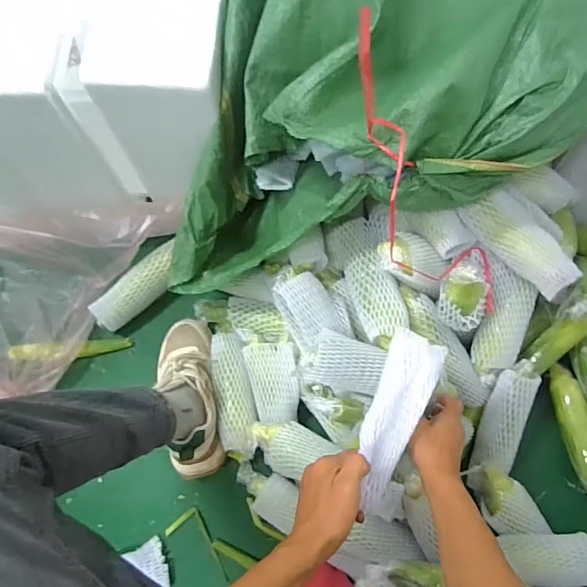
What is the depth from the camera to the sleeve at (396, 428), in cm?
53.2
